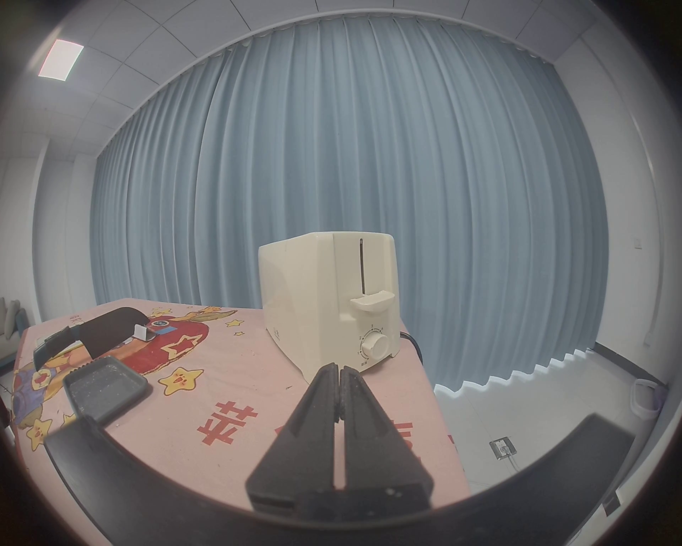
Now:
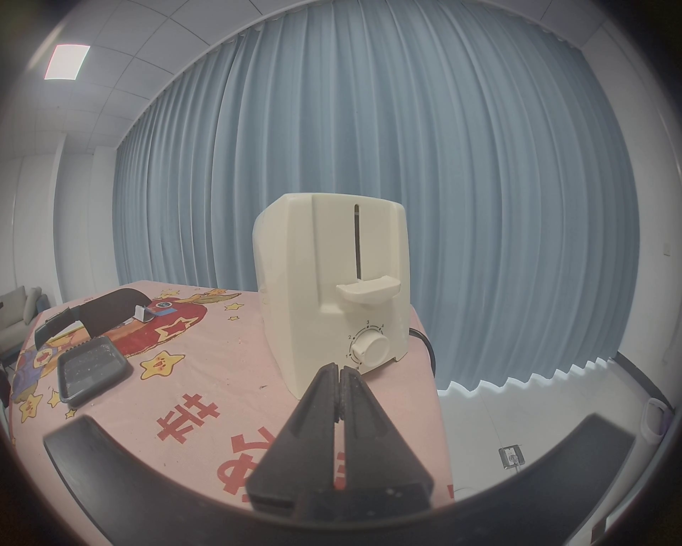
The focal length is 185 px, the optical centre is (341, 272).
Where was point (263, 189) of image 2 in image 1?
[247, 207]
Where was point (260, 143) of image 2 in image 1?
[245, 161]
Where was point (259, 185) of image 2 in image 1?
[243, 202]
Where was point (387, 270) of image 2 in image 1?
[383, 286]
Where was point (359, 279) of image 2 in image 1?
[364, 294]
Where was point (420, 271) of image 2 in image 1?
[399, 283]
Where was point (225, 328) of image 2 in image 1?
[233, 342]
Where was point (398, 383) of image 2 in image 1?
[396, 372]
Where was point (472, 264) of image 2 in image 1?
[447, 274]
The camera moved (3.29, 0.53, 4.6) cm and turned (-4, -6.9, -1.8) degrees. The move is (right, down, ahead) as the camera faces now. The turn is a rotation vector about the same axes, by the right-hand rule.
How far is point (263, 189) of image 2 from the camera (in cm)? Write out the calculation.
Same point in image 1: (247, 207)
Lens distortion: too large to triangulate
Depth ≈ 87.6 cm
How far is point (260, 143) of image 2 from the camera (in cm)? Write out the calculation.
Same point in image 1: (245, 161)
Lens distortion: too large to triangulate
Depth ≈ 86.7 cm
